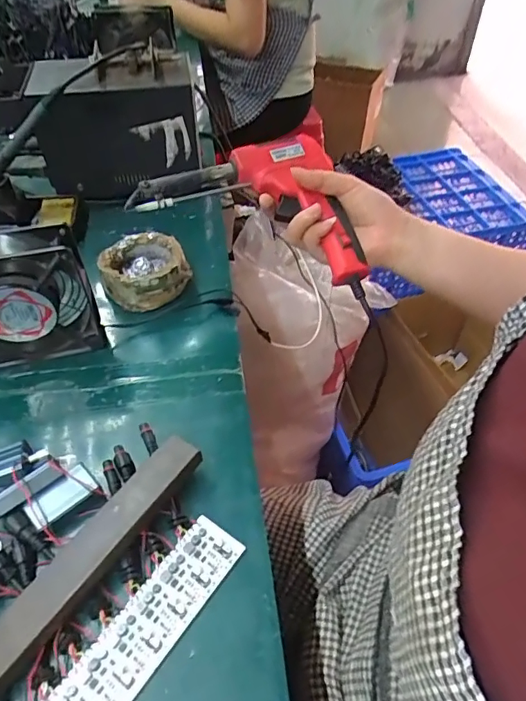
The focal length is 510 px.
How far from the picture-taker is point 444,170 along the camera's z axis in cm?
135.7

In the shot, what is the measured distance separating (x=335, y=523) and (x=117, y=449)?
216 millimetres

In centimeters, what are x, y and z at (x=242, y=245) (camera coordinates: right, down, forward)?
(-3.2, -16.5, 79.5)

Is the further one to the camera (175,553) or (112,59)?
(112,59)

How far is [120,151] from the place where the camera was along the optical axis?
23.78 inches

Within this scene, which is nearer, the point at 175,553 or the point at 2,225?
the point at 175,553

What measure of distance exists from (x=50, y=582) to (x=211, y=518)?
113mm

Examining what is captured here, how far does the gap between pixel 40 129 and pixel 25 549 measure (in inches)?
16.82

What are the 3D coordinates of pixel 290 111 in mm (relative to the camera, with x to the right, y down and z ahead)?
(73, -640, 1354)

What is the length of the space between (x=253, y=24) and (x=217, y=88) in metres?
0.268

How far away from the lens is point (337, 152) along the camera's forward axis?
6.905ft

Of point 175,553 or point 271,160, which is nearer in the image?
point 175,553

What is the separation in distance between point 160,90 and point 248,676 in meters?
0.564

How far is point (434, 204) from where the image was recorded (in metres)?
1.281

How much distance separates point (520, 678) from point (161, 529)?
251 millimetres

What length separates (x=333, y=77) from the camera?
2.057m

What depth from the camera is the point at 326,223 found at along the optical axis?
0.434 m

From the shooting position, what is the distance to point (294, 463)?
3.100 feet

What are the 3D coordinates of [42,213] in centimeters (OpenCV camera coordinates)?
(-25.8, -16.0, 59.3)

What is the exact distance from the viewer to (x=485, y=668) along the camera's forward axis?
0.608 feet

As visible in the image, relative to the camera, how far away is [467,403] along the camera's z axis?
0.878ft

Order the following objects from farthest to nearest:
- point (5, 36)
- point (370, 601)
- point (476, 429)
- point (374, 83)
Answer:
point (374, 83) > point (5, 36) > point (370, 601) > point (476, 429)

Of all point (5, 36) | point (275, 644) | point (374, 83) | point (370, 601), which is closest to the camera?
point (275, 644)
